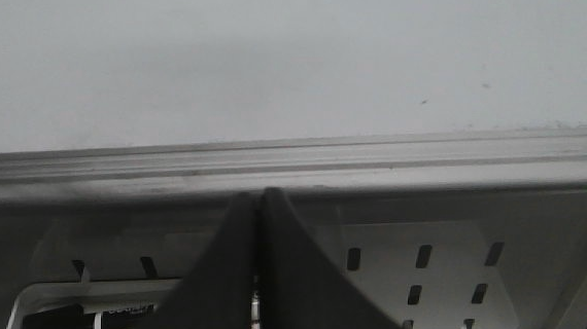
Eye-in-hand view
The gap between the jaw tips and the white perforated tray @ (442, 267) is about 18 cm.
